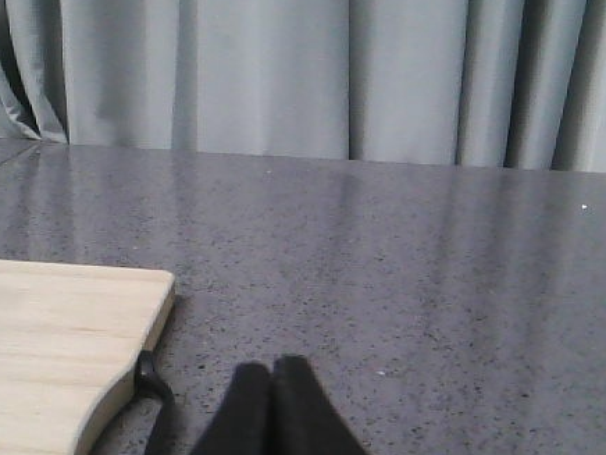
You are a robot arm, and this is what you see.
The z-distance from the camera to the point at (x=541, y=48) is 68.2 cm.
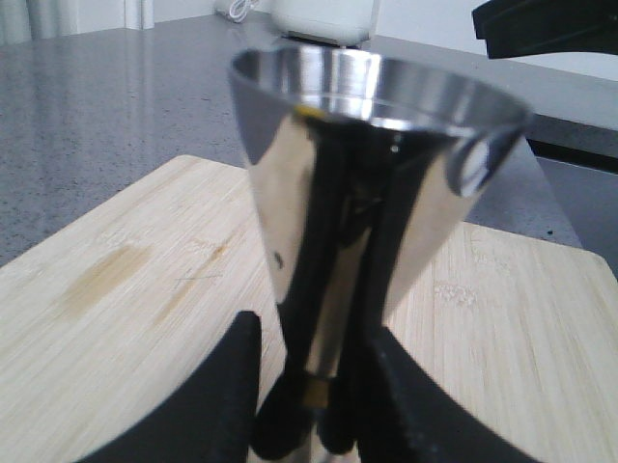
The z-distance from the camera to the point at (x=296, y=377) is 9.7 cm.
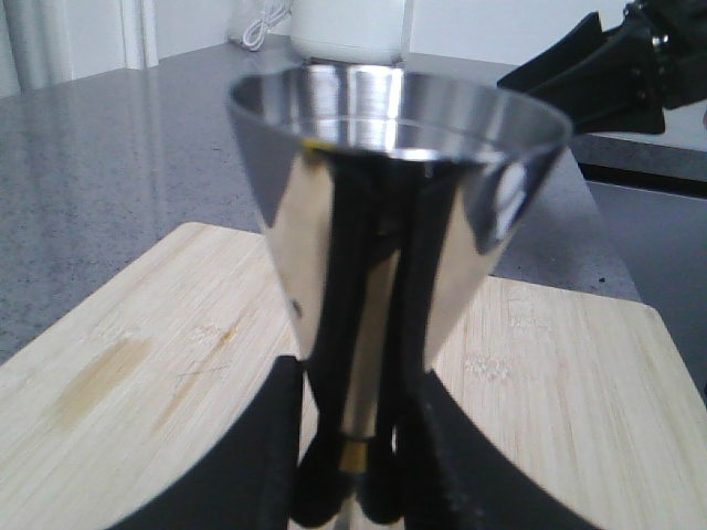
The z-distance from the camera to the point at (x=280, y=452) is 7.6 cm.
